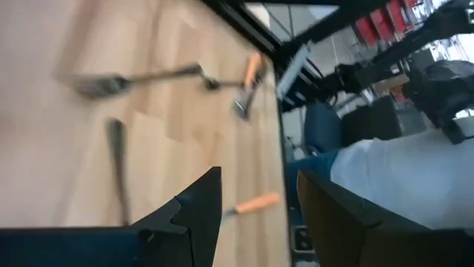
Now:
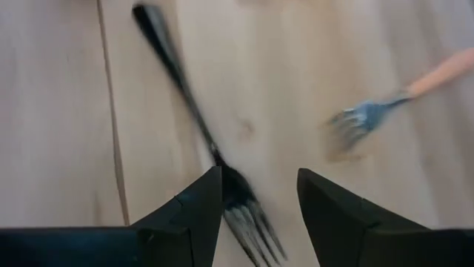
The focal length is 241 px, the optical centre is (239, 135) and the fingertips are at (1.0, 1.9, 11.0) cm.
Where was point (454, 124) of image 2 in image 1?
[257, 235]
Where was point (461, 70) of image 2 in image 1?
[266, 204]
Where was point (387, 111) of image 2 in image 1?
[226, 216]
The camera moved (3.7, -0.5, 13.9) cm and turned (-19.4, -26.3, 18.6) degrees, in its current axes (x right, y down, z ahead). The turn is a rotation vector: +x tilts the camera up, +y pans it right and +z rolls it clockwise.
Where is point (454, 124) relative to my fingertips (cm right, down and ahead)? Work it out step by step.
In image 1: (257, 235)
Lens distortion: small
Corrected for the turn = (257, 235) rotated by (19.4, 26.3, -18.6) degrees = (396, 126)
Shift in x = 396 - 454 = -58 px
Pixels from centre = 396 - 239 = 157 px
Depth = (focal length * move right - pixels from centre * move ahead) / shift = (241 * 3.7 - 157 * 13.9) / (-58) = (891.7 - 2182.3) / (-58) = -1290.6 / (-58) = 22.3 cm
Right of the camera: about 20.3 cm
Down from the camera: about -1.0 cm
Offset = (right, down, depth) - fingertips = (20.3, -1.0, 22.3) - (1.0, 1.9, 11.0) = (19.3, -2.9, 11.3) cm
Between the fingers? no
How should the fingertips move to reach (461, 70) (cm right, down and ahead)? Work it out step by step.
In image 1: (266, 204)
Lens distortion: small
Corrected for the turn = (266, 204) rotated by (19.4, 26.3, -18.6) degrees = (401, 91)
Shift in x = 401 - 461 = -60 px
Pixels from centre = 401 - 239 = 162 px
Depth = (focal length * move right - pixels from centre * move ahead) / shift = (241 * 3.7 - 162 * 13.9) / (-60) = (891.7 - 2251.8) / (-60) = -1360.1 / (-60) = 22.7 cm
Right of the camera: about 21.3 cm
Down from the camera: about -6.2 cm
Offset = (right, down, depth) - fingertips = (21.3, -6.2, 22.7) - (1.0, 1.9, 11.0) = (20.3, -8.1, 11.7) cm
Between the fingers? no
